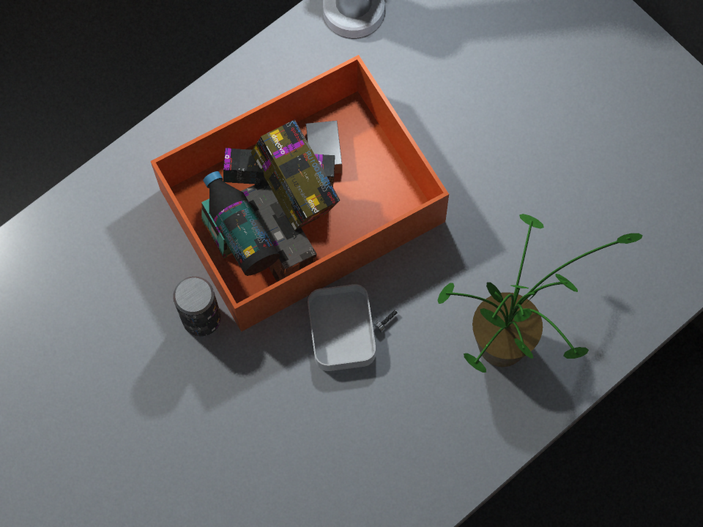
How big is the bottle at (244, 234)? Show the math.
True span ≈ 18.2 cm
Opposite edges: (210, 174), (264, 269)
Apparent span = √((264 - 210)² + (269 - 174)²) = 109 px
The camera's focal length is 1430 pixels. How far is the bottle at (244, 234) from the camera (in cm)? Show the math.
Depth = focal length × true span / apparent span = 1430 × 18.2 / 109 = 238.8 cm
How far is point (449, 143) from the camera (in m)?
2.516
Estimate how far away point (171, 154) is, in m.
2.383
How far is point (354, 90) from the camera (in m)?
2.541
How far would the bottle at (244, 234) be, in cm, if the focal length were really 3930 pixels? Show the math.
Depth = focal length × true span / apparent span = 3930 × 18.2 / 109 = 656.2 cm
